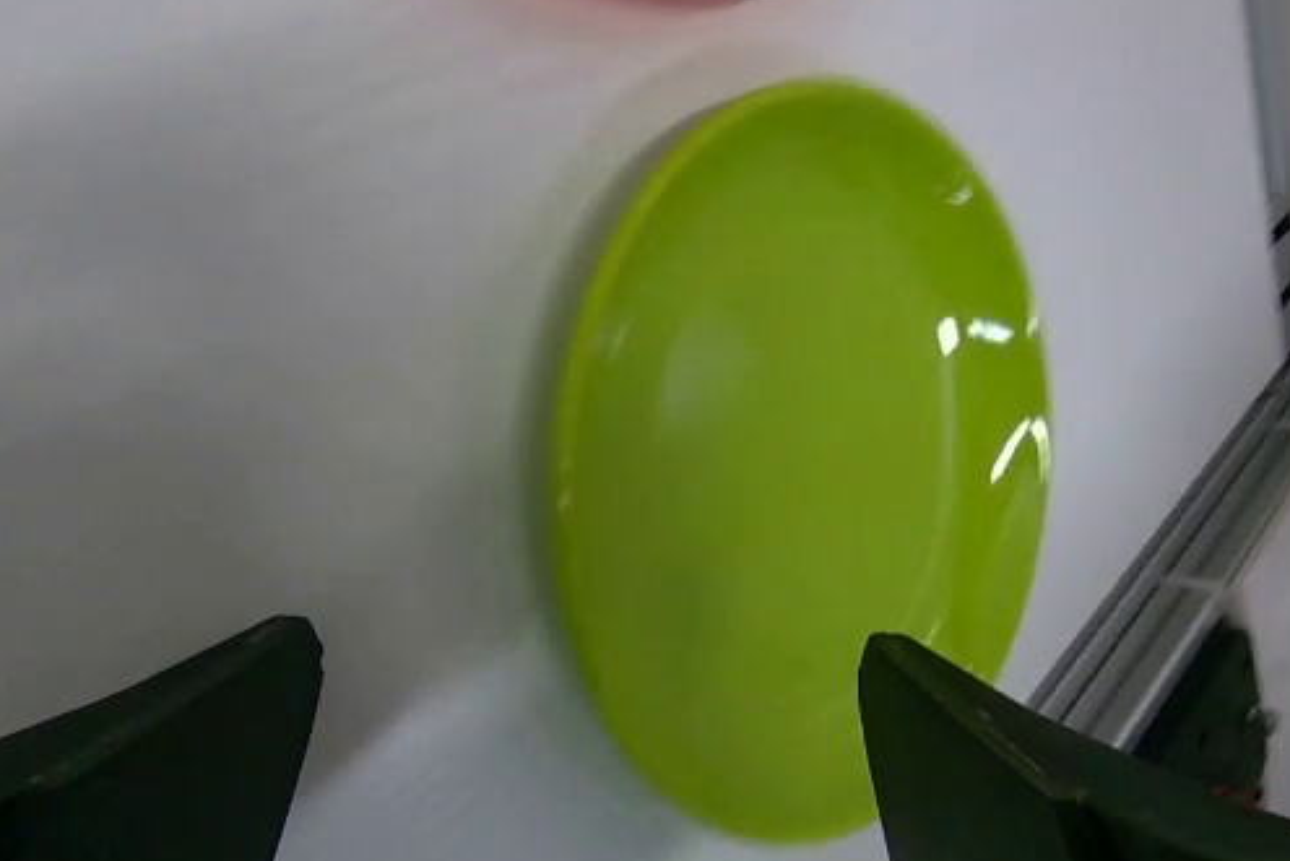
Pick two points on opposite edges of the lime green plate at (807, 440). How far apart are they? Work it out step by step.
Actual size ~ 14.9 cm
Edges: (802, 81), (802, 838)
Size in the image = 838 - 81 = 757 px
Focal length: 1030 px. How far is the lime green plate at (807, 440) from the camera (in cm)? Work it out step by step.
Distance from the camera = focal length * actual size / size in the image = 1030 * 14.9 / 757 = 20.3 cm
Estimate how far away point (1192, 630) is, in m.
0.35
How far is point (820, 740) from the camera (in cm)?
22.1
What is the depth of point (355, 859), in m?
0.16
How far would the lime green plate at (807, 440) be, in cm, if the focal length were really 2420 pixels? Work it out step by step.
Distance from the camera = focal length * actual size / size in the image = 2420 * 14.9 / 757 = 47.6 cm
